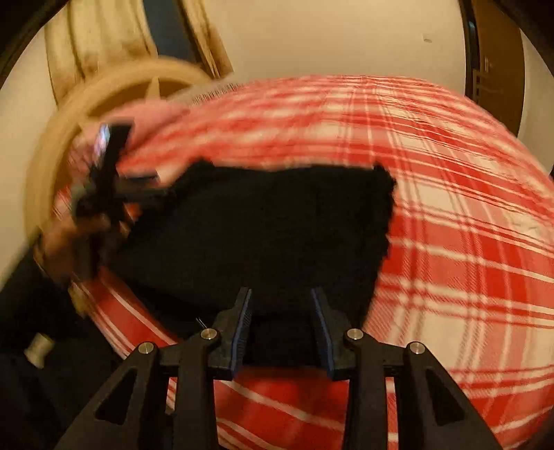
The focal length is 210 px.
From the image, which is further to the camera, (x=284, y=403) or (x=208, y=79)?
(x=208, y=79)

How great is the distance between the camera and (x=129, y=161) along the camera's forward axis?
57.7cm

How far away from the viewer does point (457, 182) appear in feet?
0.688

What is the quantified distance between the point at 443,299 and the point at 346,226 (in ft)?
0.360

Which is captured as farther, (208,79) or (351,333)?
(208,79)

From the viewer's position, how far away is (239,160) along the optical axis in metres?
0.353

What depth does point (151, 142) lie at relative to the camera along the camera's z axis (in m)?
0.657

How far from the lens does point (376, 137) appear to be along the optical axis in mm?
319

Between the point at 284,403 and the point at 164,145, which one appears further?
the point at 164,145

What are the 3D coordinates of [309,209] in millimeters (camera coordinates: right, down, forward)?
(29, -27, 199)

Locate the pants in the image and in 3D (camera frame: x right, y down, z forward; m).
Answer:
[263,225], at (-0.015, -0.011, 0.199)

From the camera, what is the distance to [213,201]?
0.230 meters

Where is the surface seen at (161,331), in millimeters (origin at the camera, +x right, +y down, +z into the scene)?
(-119, 95, 177)

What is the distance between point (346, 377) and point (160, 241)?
22.6 centimetres

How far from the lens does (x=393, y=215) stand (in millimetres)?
198

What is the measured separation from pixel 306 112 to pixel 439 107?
1.484 ft

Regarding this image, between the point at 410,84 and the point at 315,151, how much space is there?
939 mm

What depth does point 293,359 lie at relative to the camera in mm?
133
